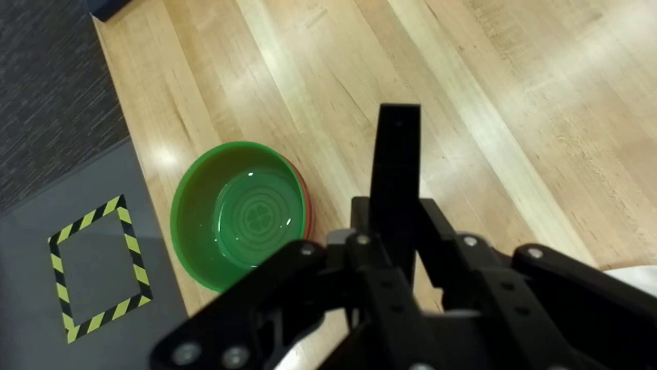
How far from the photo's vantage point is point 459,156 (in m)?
0.321

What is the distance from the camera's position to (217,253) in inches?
13.28

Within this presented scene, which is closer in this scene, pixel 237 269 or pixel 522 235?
pixel 522 235

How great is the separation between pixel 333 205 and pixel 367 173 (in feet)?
0.140

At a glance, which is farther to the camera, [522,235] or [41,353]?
[41,353]

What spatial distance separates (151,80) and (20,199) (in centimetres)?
192.5

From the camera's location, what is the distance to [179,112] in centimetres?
42.4

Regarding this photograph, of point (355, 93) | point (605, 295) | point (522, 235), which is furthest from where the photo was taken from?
point (355, 93)

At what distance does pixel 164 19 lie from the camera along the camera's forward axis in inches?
17.86

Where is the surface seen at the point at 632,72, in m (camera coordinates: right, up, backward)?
(0.234, 0.087, -0.290)

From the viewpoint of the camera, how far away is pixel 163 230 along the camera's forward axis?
399 millimetres

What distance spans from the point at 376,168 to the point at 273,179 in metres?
0.190

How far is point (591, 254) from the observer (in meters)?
0.280

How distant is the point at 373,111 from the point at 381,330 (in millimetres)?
293

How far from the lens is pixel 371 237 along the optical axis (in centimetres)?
12.8

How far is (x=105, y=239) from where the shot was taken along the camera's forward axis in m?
1.633

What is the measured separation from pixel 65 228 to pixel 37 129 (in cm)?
57.4

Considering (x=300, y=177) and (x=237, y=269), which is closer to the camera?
(x=300, y=177)

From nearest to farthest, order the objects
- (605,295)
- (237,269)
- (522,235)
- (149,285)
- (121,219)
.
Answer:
(605,295), (522,235), (237,269), (149,285), (121,219)

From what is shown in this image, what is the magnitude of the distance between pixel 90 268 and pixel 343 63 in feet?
5.615

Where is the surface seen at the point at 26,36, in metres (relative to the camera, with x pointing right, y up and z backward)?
(-1.643, 0.808, -2.050)

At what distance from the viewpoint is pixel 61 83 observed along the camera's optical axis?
1.897m

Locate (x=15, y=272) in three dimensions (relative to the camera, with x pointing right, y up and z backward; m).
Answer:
(-1.478, -0.413, -1.778)
